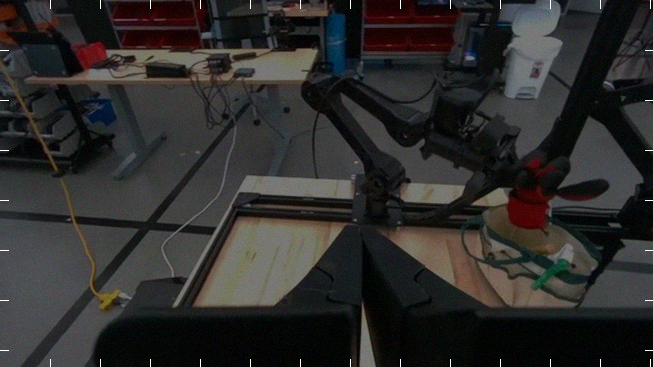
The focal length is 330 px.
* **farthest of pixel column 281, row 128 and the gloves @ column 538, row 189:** Pixel column 281, row 128
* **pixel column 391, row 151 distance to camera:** 2.87m
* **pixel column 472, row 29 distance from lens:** 3.73m
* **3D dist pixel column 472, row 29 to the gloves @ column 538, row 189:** 3.86m
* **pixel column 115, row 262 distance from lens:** 1.90m
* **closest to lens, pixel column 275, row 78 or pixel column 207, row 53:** Pixel column 275, row 78
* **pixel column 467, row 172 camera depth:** 2.57m
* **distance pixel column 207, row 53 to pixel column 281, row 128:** 0.79m
